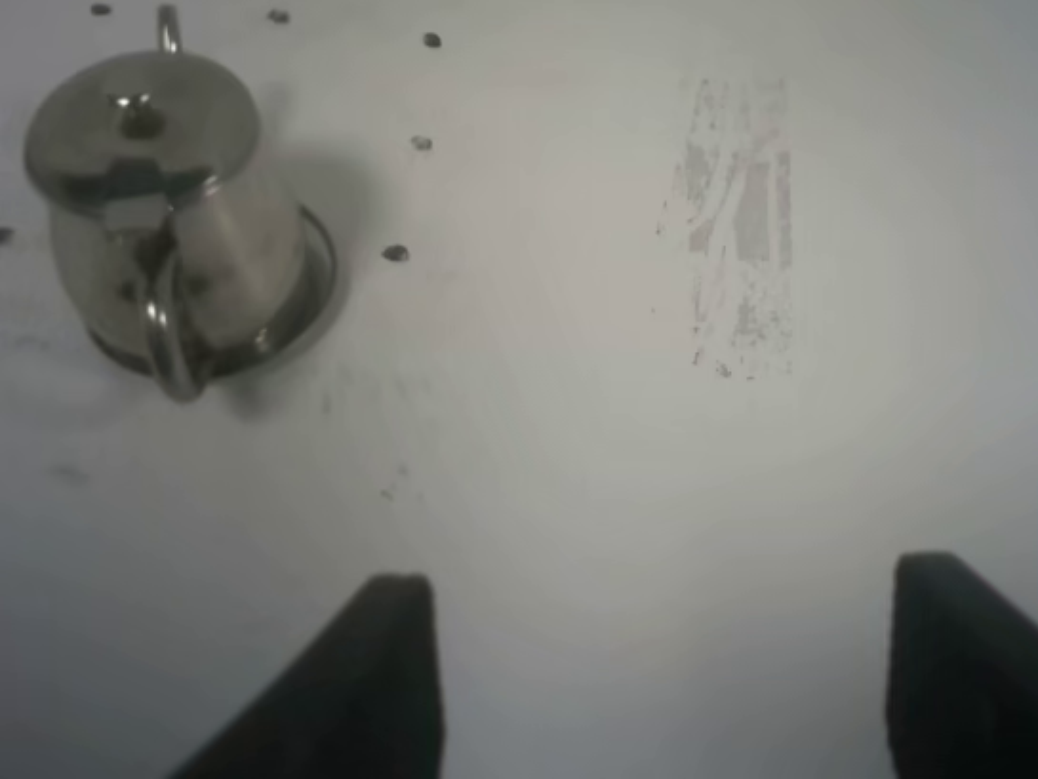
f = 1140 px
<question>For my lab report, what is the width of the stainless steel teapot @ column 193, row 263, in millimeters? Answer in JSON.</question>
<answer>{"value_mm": 76}</answer>
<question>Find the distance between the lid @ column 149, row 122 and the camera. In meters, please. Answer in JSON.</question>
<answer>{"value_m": 0.370}</answer>
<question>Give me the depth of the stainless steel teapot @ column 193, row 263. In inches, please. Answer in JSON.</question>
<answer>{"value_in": 14.8}</answer>
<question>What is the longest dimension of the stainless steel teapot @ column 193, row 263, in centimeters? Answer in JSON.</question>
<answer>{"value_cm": 11.3}</answer>
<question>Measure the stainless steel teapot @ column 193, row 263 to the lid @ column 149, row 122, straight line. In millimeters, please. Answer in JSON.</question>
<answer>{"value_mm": 46}</answer>
